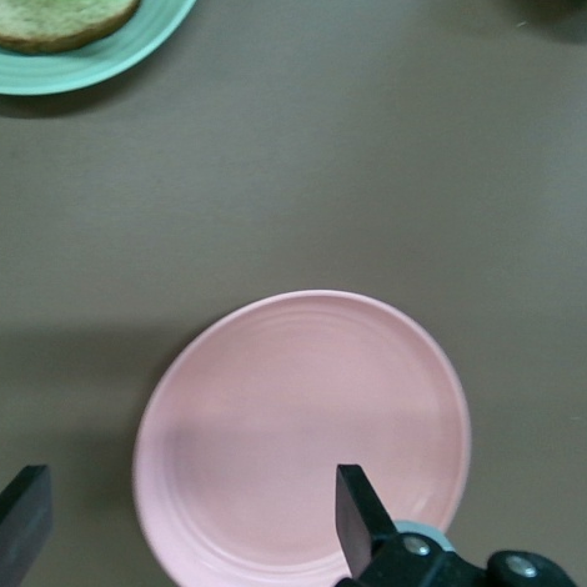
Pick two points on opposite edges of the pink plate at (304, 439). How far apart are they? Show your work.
Real size ≈ 19.8 cm
Edge pixels: (136, 438), (470, 438)
Apparent size = 470 − 136 = 334 px
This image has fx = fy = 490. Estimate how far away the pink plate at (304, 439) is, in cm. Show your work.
Distance from the camera = focal length × real size / apparent size = 490 × 19.8 / 334 = 29.0 cm
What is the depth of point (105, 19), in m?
0.239
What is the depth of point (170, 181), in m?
0.270
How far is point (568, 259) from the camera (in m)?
0.319
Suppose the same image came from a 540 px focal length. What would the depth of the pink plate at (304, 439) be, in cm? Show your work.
Distance from the camera = focal length × real size / apparent size = 540 × 19.8 / 334 = 32.0 cm
